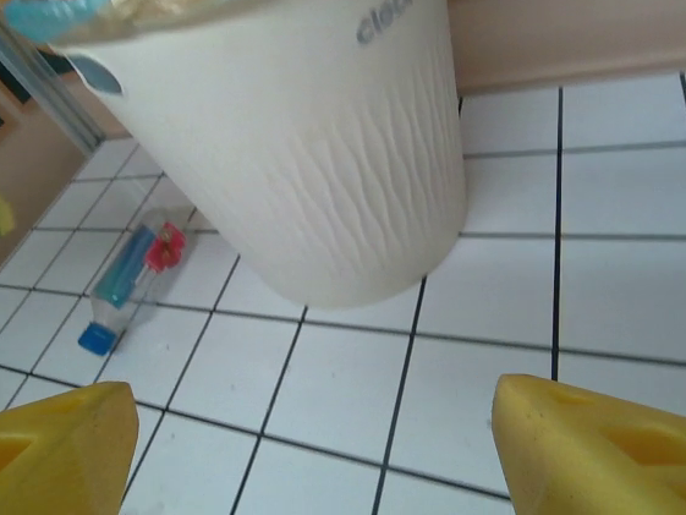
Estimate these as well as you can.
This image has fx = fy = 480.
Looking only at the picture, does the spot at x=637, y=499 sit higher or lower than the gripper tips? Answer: lower
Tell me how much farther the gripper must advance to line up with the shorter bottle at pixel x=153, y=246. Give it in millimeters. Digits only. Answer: 364
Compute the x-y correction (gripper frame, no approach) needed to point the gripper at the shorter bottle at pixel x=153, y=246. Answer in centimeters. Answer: left by 15.5 / down by 16.6
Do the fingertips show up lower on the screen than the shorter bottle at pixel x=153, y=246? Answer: yes
